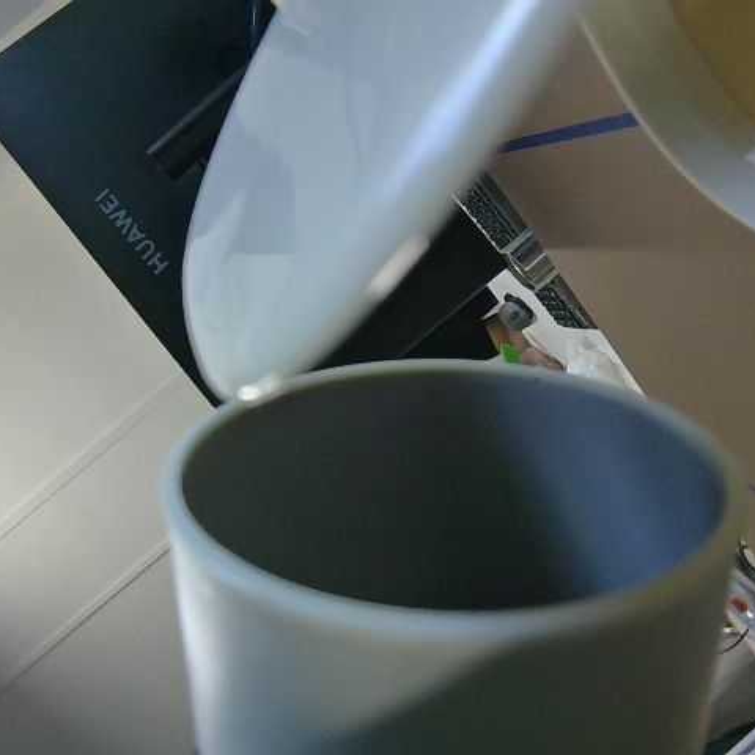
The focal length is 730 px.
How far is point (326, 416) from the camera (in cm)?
14.7
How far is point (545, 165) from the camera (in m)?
0.586
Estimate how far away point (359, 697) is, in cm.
8.2
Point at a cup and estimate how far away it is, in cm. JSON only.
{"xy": [445, 557], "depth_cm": 15.4}
